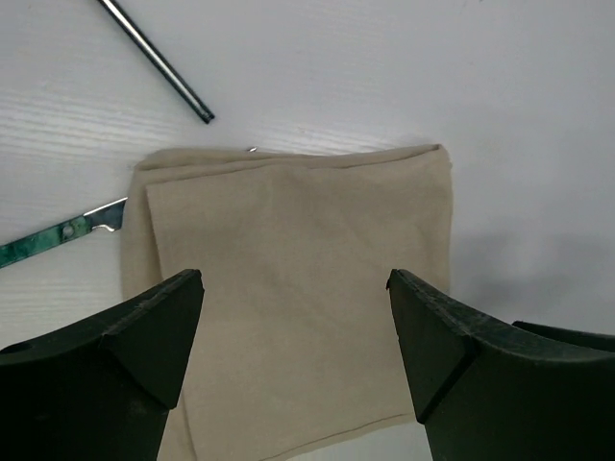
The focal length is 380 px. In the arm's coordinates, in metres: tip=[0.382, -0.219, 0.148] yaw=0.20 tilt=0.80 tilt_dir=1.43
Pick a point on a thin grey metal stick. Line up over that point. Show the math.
Thin grey metal stick: at (159, 62)
Spot straight below the gripper: (241, 232)
Offset right in the picture ≈ -0.051 m
Offset up in the picture ≈ 0.111 m
Picture right, in the arm's axes = (cos(yaw), sin(yaw)) = (cos(0.20), sin(0.20)) = (0.980, 0.199)
Picture up, in the arm's axes = (-sin(yaw), cos(yaw)) = (-0.199, 0.980)
Move = offset right · picture right + offset up · picture up = -0.051 · (0.980, 0.199) + 0.111 · (-0.199, 0.980) = (-0.072, 0.099) m
New position = tip + move = (0.382, -0.219) + (-0.072, 0.099) = (0.310, -0.120) m
Length of the move = √((-0.072)² + 0.099²) = 0.122 m
Lined up to begin with (within 0.02 m)? 0.122 ≥ 0.02, so no
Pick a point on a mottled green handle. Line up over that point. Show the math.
Mottled green handle: at (53, 240)
Spot straight below the gripper: (241, 232)
Offset right in the picture ≈ -0.119 m
Offset up in the picture ≈ 0.001 m
Picture right, in the arm's axes = (cos(yaw), sin(yaw)) = (cos(0.20), sin(0.20)) = (0.980, 0.199)
Picture up, in the arm's axes = (-sin(yaw), cos(yaw)) = (-0.199, 0.980)
Move = offset right · picture right + offset up · picture up = -0.119 · (0.980, 0.199) + 0.001 · (-0.199, 0.980) = (-0.117, -0.023) m
New position = tip + move = (0.382, -0.219) + (-0.117, -0.023) = (0.265, -0.242) m
Length of the move = √((-0.117)² + (-0.023)²) = 0.119 m
Lined up to begin with (within 0.02 m)? 0.119 ≥ 0.02, so no
